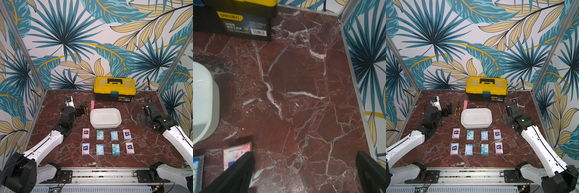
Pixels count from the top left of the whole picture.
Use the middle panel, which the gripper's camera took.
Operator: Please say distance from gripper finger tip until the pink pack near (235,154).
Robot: The gap is 22.1cm.
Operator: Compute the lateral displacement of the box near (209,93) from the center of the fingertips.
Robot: 19.6cm to the left, approximately.
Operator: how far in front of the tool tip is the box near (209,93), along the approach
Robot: That'd be 13.5cm.
